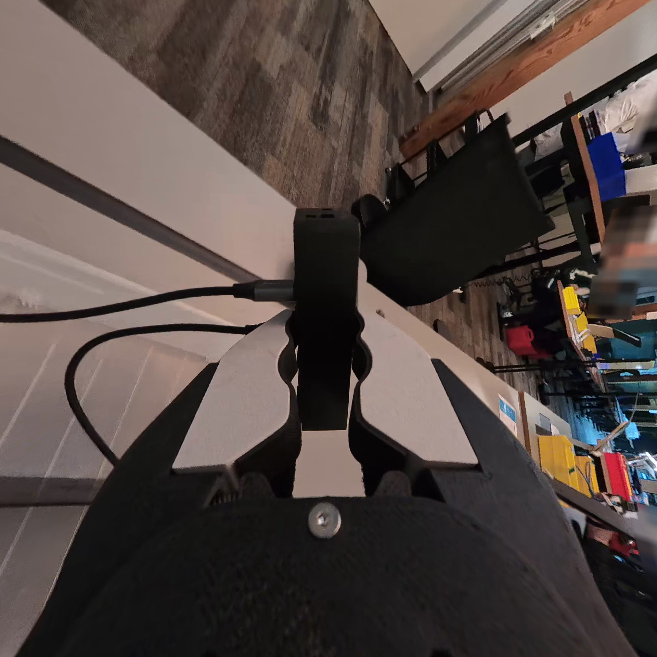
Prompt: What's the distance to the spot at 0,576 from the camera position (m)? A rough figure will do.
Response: 0.20 m

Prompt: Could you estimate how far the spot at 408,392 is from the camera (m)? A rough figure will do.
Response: 0.08 m

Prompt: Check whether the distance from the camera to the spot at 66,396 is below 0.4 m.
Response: yes

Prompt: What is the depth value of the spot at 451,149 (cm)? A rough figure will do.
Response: 353 cm

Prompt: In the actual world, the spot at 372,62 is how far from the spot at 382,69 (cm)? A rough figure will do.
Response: 18 cm

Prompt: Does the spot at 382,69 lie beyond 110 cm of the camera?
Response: yes

